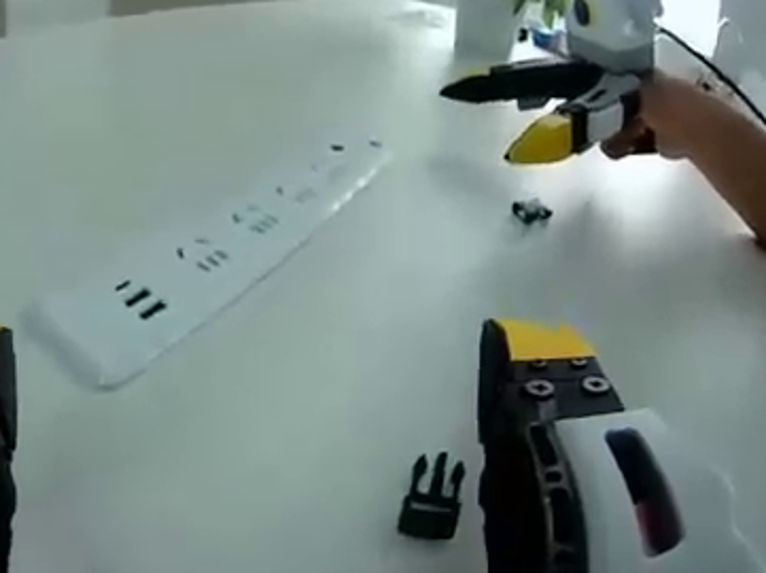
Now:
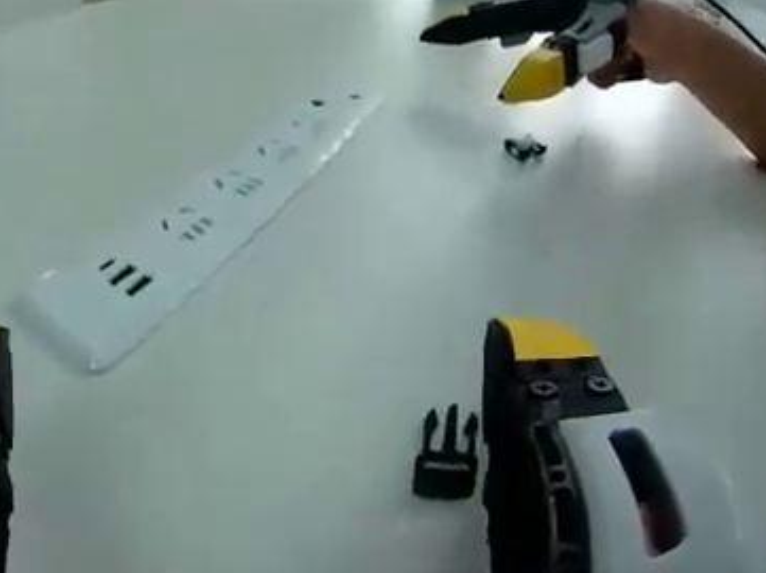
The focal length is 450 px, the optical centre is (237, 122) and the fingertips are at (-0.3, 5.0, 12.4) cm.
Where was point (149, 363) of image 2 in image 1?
[157, 386]
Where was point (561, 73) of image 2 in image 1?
[569, 138]
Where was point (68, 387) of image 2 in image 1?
[77, 401]
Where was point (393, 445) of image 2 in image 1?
[384, 484]
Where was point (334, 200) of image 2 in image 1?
[345, 246]
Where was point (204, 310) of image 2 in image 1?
[213, 341]
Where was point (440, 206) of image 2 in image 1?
[446, 262]
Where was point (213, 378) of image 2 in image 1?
[218, 406]
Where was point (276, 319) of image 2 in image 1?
[283, 356]
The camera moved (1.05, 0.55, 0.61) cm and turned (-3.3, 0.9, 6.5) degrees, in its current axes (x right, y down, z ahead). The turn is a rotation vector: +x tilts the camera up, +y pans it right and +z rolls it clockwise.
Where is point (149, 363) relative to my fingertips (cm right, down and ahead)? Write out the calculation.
In image 1: (157, 386)
Lens distortion: too large to triangulate
Depth ≈ 14.1 cm
Right of the camera ≈ -3.1 cm
Down from the camera ≈ 8.5 cm
From the fingertips = (right, down, depth) - fingertips = (-3.1, 8.5, 14.1) - (-0.3, 5.0, 12.4) = (-2.8, 3.5, 1.7) cm
Would the fingertips close on that exact spot? no
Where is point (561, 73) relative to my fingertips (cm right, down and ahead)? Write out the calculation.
In image 1: (569, 138)
Lens distortion: too large to triangulate
Depth ≈ 22.8 cm
Right of the camera ≈ 20.4 cm
Down from the camera ≈ -3.1 cm
From the fingertips = (right, down, depth) - fingertips = (20.4, -3.1, 22.8) - (-0.3, 5.0, 12.4) = (20.7, -8.1, 10.4) cm
Would the fingertips close on that exact spot? no
